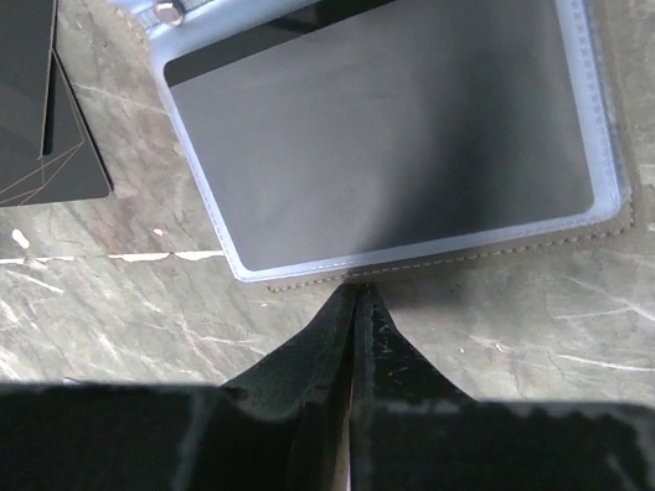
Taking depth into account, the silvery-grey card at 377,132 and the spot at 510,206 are 3.2 cm apart.
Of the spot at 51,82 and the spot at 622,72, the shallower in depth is the spot at 622,72.
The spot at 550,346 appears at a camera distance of 13.8 cm.
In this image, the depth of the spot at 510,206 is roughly 10.8 cm.
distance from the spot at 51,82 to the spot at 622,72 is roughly 14.5 cm
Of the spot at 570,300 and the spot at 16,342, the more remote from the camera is the spot at 16,342.
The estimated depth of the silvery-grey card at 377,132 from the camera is 11.2 cm.
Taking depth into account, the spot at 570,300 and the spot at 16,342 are 21.7 cm apart.
